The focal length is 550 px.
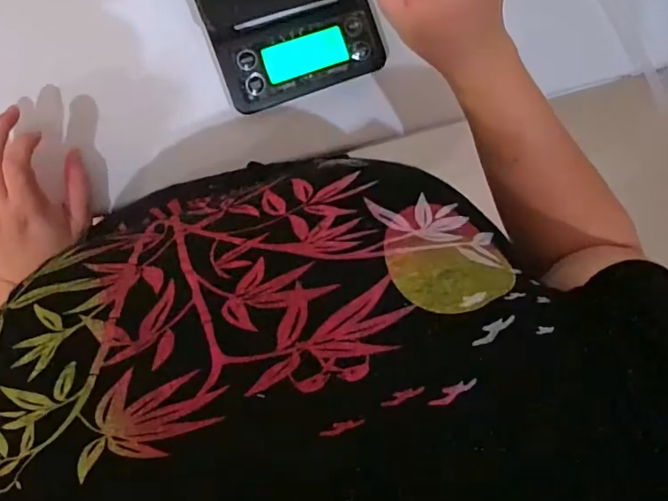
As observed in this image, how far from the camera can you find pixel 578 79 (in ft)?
1.731

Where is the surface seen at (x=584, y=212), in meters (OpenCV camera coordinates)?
(0.171, -0.020, 0.340)

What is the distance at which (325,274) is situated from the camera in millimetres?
232

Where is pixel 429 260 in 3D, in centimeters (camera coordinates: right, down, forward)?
(4.2, 0.5, 23.7)

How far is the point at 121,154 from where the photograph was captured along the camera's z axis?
0.375m

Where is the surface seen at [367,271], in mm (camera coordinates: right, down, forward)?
(15, 9, 232)

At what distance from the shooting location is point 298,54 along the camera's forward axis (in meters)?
0.385

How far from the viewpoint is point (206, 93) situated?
1.264 ft

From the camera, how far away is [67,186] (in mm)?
344

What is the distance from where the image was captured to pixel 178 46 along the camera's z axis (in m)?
0.371

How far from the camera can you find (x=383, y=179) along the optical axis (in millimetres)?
273

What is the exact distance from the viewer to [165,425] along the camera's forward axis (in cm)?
19.3
